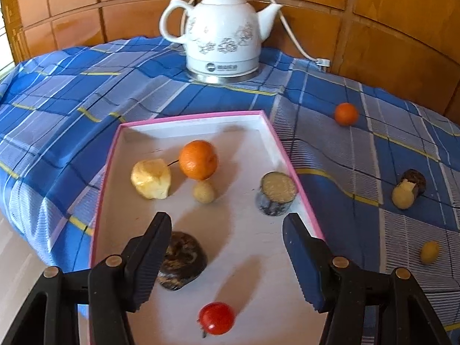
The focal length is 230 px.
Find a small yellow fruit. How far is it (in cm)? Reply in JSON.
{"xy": [204, 193], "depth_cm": 20.8}
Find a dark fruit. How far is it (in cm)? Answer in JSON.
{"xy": [186, 259], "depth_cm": 15.7}
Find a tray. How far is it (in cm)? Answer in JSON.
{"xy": [274, 338], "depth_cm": 13.1}
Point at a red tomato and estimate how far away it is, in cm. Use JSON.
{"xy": [216, 316], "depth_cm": 12.8}
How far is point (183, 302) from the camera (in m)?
0.152
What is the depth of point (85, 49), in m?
0.607
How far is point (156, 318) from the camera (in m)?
0.140
